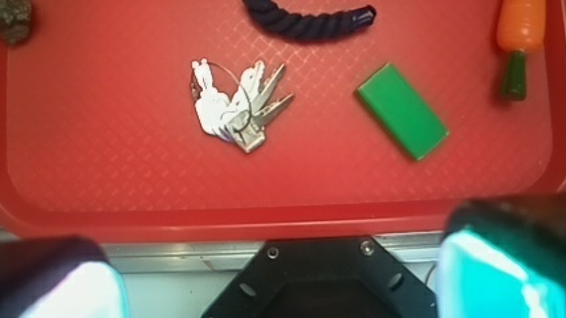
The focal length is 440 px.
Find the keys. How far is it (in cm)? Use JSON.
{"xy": [239, 106], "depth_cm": 29.2}
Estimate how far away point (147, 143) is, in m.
0.290
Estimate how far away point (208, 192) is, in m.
0.289
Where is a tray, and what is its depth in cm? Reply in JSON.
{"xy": [123, 186], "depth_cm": 28.7}
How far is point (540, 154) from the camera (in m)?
0.296
